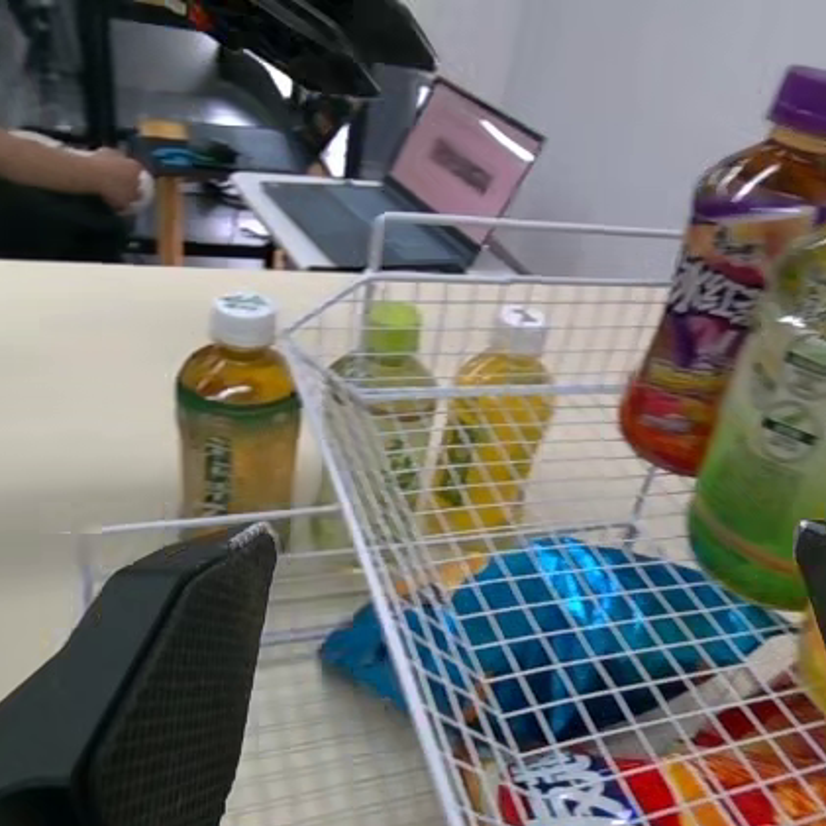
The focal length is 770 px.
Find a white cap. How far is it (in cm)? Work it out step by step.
Position in the image: (246, 314)
Edge pixels: (210, 320), (275, 320)
Span in pixels = 275 - 210 = 65 px
Actual span ≈ 2.9 cm
Depth = focal length × actual span / span in pixels = 770 × 2.9 / 65 = 34.4 cm
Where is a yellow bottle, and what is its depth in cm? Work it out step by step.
Position in the image: (493, 432)
Edge pixels: (471, 533), (525, 309)
Span in pixels = √((525 - 471)² + (533 - 309)²) = 230 px
Actual span ≈ 12.6 cm
Depth = focal length × actual span / span in pixels = 770 × 12.6 / 230 = 42.2 cm
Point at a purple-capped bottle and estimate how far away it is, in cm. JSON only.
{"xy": [774, 191], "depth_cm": 25.4}
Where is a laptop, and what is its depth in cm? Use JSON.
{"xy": [464, 161], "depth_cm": 117.8}
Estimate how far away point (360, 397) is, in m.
0.316
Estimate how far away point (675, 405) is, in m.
0.296
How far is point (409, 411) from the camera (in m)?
0.371
